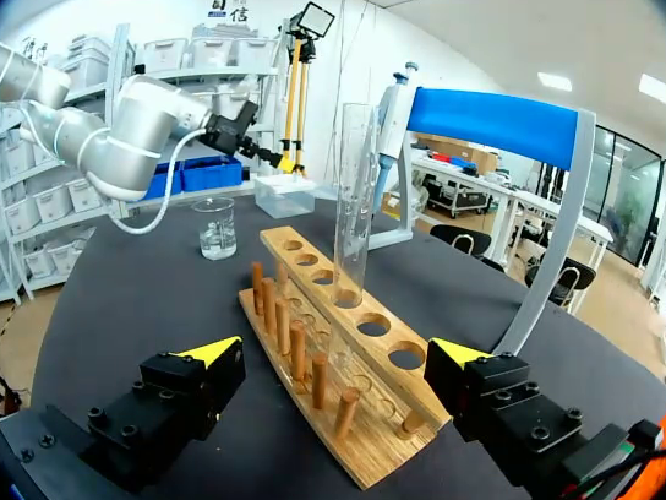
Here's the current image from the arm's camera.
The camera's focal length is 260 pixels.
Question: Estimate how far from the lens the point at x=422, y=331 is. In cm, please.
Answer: 26.5 centimeters

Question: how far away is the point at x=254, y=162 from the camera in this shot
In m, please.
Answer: 2.166 meters

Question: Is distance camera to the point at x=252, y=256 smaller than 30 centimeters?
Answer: no

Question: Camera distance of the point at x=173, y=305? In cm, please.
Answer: 26.8 centimeters

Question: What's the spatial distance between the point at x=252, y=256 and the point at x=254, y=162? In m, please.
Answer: 2.035 meters

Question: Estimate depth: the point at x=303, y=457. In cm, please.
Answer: 13.9 centimeters

